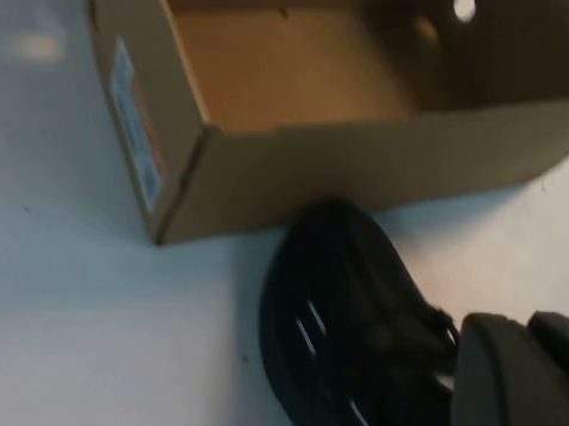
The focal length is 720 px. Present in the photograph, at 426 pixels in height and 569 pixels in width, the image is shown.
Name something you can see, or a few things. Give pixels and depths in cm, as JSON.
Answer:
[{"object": "box", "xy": [343, 170], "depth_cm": 43.2}, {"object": "shoe", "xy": [343, 325], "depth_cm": 39.2}]

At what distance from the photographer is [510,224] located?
552mm

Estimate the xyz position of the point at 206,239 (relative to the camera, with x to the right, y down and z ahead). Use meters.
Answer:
(-0.050, 0.017, 0.458)

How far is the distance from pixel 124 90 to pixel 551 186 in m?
0.347

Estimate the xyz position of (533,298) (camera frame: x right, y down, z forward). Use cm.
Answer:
(17.5, 6.1, 52.2)

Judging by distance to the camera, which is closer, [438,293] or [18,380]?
[18,380]

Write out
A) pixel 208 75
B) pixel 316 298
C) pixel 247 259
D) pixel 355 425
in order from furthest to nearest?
1. pixel 208 75
2. pixel 247 259
3. pixel 316 298
4. pixel 355 425

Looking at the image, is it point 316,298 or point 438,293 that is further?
point 438,293

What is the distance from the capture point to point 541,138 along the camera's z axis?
0.493m

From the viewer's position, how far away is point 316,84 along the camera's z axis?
1.842 ft

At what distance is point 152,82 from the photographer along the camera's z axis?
40.1 centimetres

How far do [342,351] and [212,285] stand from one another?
100mm

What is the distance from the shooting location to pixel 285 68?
56.1 cm

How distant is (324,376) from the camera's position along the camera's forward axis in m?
0.382

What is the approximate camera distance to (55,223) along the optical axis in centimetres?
42.9

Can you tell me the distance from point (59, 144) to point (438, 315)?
0.258 meters

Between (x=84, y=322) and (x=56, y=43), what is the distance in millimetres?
214

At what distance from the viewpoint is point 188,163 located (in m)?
0.369
